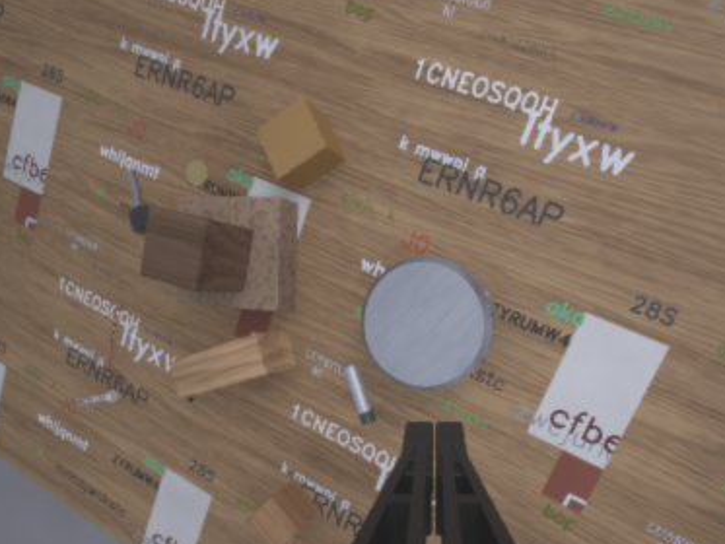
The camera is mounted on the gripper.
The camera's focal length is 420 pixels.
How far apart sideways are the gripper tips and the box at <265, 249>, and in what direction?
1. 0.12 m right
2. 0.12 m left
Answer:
2
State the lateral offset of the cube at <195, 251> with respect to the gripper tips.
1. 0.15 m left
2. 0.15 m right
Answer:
1
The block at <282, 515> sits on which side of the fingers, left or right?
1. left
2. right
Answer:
1
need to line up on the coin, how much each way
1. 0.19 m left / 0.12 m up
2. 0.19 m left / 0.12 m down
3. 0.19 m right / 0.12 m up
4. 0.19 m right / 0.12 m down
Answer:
1
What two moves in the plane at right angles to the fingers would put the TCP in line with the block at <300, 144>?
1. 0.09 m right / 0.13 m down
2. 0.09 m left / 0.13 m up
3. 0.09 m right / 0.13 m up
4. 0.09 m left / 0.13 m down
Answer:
2
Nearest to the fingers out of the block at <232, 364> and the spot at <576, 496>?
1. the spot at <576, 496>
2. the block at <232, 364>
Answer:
1
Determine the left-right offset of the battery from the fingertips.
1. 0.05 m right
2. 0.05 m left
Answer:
2
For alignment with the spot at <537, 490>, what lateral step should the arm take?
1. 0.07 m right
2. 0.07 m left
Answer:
1
